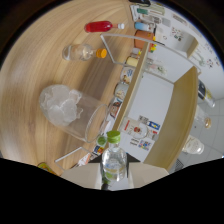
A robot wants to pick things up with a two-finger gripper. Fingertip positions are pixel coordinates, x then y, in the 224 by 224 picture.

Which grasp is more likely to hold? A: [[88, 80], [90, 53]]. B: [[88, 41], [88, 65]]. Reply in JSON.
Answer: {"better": "B", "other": "finger_hits_object"}

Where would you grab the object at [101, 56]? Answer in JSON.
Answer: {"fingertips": [[87, 40], [89, 66]]}

